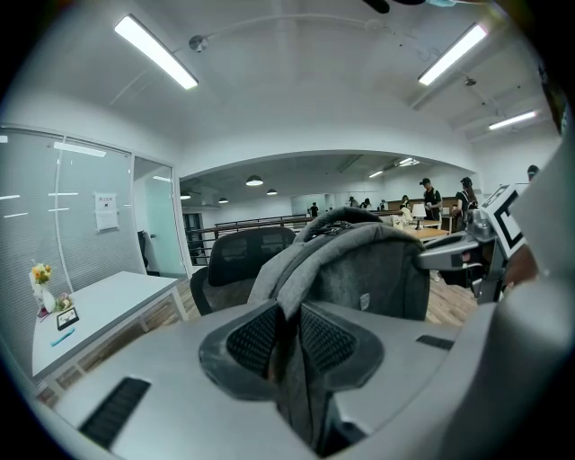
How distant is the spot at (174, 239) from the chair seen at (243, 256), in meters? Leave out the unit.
2.9

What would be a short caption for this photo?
Gripper at a grey backpack in an office

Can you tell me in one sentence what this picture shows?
A fisheye view of a bright indoor workspace, with a grey backpack held at the gripper, a white table with a vase of flowers on the left, and several people in the background on the right.

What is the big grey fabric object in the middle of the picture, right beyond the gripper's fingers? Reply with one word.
Backpack

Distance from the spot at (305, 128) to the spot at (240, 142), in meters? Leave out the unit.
1.3

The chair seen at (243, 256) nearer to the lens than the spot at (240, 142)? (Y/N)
Y

